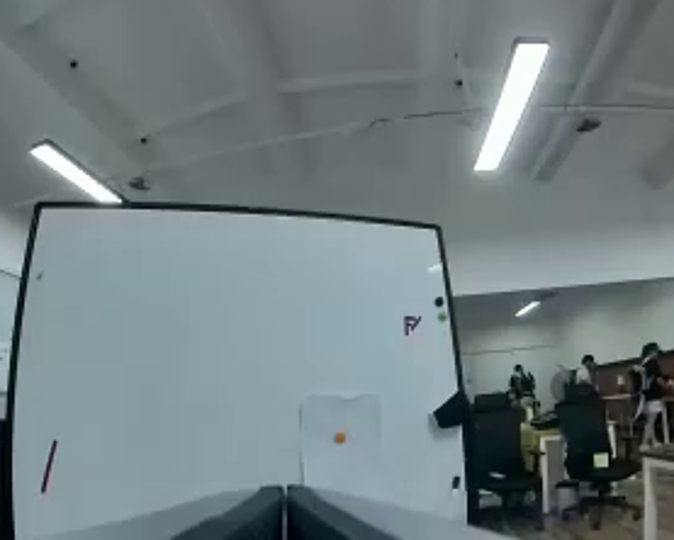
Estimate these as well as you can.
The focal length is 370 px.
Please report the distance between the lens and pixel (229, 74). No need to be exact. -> 120 inches from the camera.
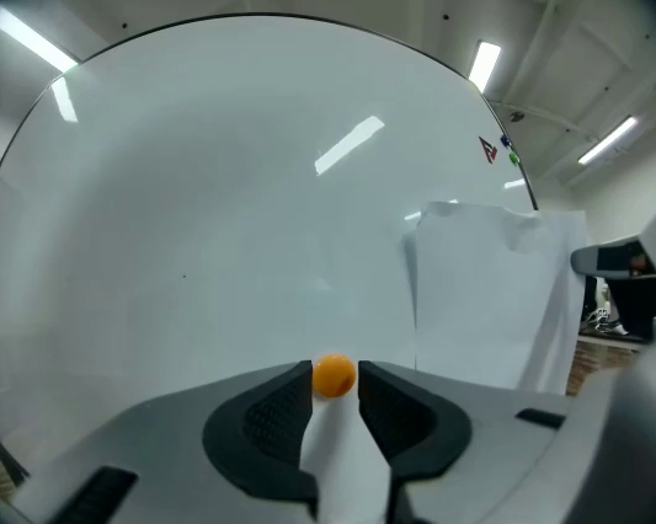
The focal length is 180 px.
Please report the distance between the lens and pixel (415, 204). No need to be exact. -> 6 inches from the camera.
